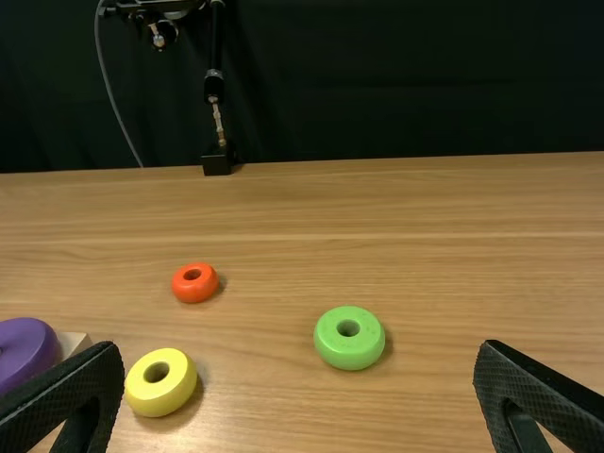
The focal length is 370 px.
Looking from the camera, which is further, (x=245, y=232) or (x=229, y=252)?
(x=245, y=232)

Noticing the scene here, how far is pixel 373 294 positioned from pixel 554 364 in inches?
5.51

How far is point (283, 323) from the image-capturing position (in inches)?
12.29

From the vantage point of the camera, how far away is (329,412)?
0.24m

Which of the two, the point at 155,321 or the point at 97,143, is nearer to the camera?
the point at 155,321

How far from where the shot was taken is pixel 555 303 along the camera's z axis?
30.2 cm

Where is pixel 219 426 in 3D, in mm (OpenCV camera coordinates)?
(-50, 131, 239)

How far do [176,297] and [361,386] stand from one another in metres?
0.19

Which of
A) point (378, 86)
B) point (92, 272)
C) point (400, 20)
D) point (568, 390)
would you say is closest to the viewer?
point (568, 390)

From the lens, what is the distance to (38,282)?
396mm

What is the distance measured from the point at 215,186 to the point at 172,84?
0.26 m

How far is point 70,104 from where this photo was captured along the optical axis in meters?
0.73

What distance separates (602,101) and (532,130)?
10.5 cm

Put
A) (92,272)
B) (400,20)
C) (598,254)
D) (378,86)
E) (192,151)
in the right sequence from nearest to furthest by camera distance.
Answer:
1. (598,254)
2. (92,272)
3. (400,20)
4. (378,86)
5. (192,151)

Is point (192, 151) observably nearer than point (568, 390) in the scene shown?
No

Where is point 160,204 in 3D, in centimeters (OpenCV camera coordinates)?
(-19.6, -3.5, 53.1)

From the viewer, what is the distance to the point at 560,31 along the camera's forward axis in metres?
0.57

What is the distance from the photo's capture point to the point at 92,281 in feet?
1.27

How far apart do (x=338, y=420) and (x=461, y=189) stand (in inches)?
14.33

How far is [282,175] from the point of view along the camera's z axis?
1.895 feet

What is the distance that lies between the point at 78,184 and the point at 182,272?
15.78 inches

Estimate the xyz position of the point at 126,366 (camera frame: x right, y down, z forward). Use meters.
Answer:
(-0.134, 0.110, 0.288)

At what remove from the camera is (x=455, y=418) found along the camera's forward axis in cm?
22.9
